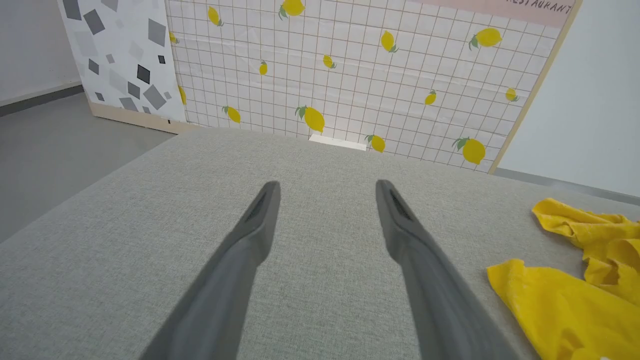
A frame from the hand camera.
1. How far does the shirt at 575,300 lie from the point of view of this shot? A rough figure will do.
18 cm.
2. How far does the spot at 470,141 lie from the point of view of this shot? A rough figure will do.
83 cm.
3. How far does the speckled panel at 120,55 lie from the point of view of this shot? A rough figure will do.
94 cm.
